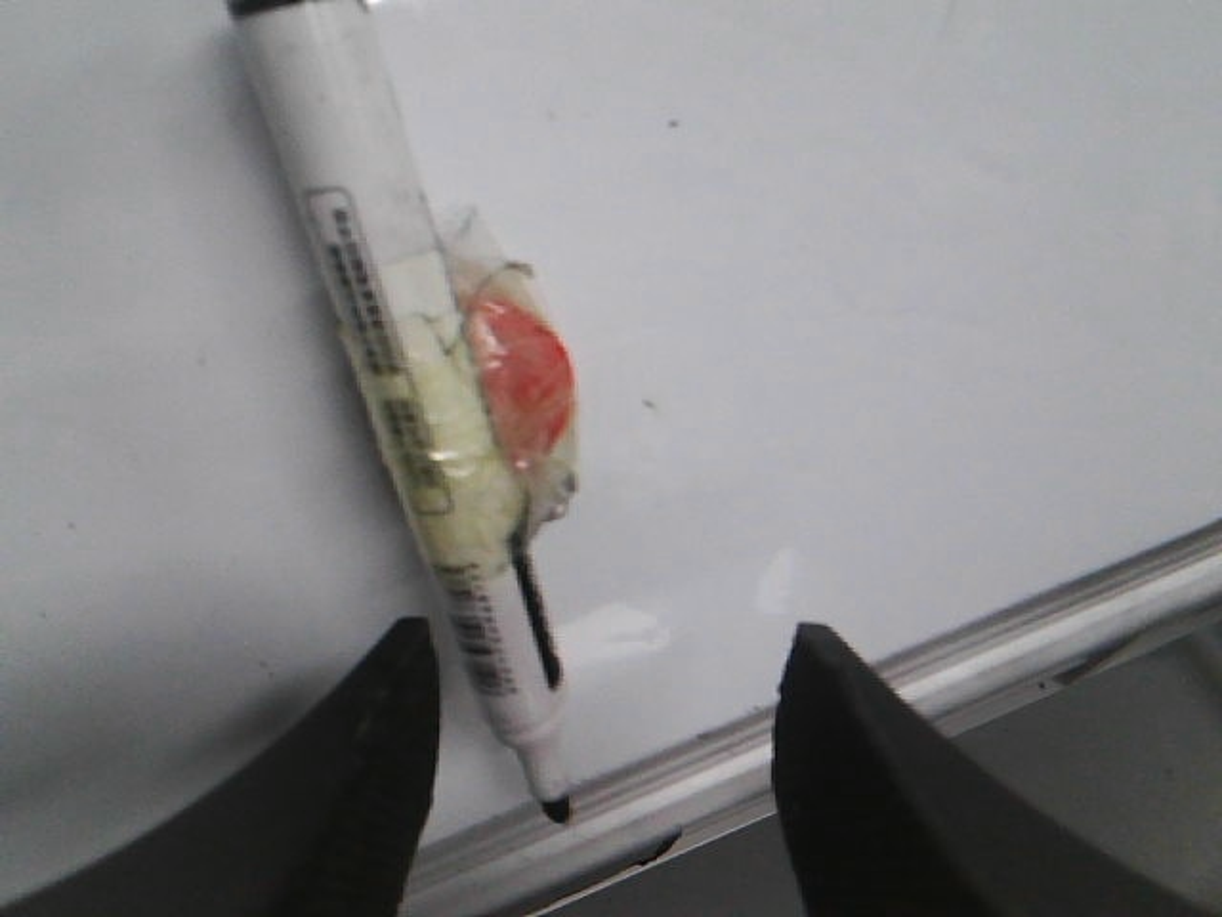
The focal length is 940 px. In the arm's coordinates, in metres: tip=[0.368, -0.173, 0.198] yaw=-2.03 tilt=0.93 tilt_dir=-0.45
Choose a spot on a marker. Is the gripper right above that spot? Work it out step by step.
Marker: at (413, 421)
Spot straight below the gripper: (600, 814)
Offset right in the picture: about -0.027 m
Offset up in the picture: about 0.031 m
Picture right, in the arm's axes = (cos(yaw), sin(yaw)) = (cos(-2.03), sin(-2.03)) = (-0.443, -0.896)
Picture up, in the arm's axes = (-sin(yaw), cos(yaw)) = (0.896, -0.443)
Move = offset right * picture right + offset up * picture up = -0.027 * (-0.443, -0.896) + 0.031 * (0.896, -0.443) = (0.040, 0.010) m
New position = tip + move = (0.368, -0.173) + (0.040, 0.010) = (0.408, -0.163) m
Length of the move = sqrt(0.040^2 + 0.010^2) = 0.041 m
Lined up (within 0.02 m)? 0.041 >= 0.02, so no
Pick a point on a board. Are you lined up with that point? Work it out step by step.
Board: at (860, 287)
Spot straight below the gripper: (600, 814)
Offset right in the picture: about 0.044 m
Offset up in the picture: about 0.076 m
Picture right, in the arm's axes = (cos(yaw), sin(yaw)) = (cos(-2.03), sin(-2.03)) = (-0.443, -0.896)
Picture up, in the arm's axes = (-sin(yaw), cos(yaw)) = (0.896, -0.443)
Move = offset right * picture right + offset up * picture up = 0.044 * (-0.443, -0.896) + 0.076 * (0.896, -0.443) = (0.049, -0.073) m
New position = tip + move = (0.368, -0.173) + (0.049, -0.073) = (0.417, -0.246) m
Length of the move = sqrt(0.049^2 + (-0.073)^2) = 0.088 m
Lined up (within 0.02 m)? 0.088 >= 0.02, so no
